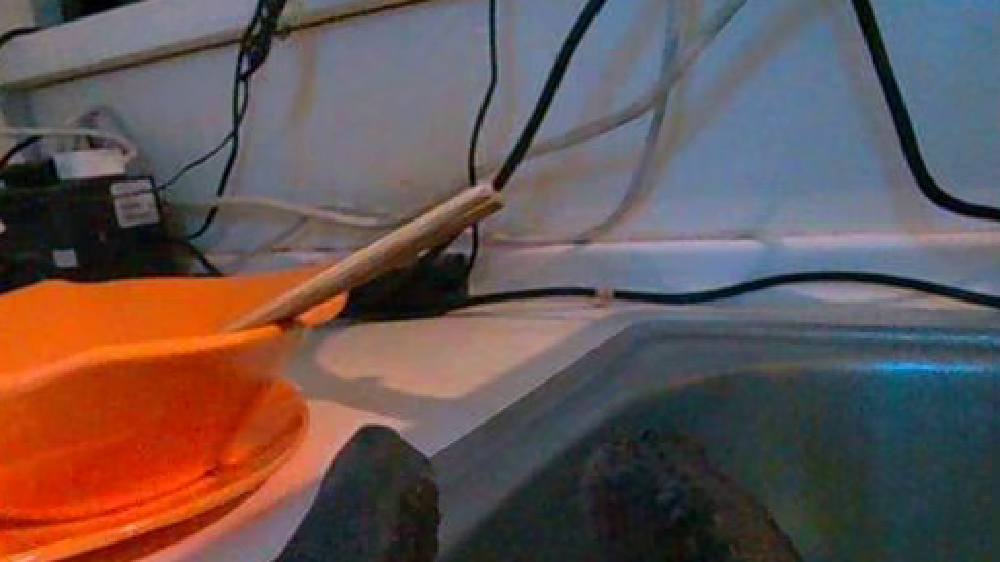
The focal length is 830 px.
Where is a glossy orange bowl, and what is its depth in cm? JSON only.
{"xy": [44, 400], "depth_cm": 21.4}
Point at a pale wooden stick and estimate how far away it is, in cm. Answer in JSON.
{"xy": [477, 204], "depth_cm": 22.8}
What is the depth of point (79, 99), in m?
0.733
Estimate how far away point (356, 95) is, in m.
0.568
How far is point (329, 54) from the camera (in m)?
0.569
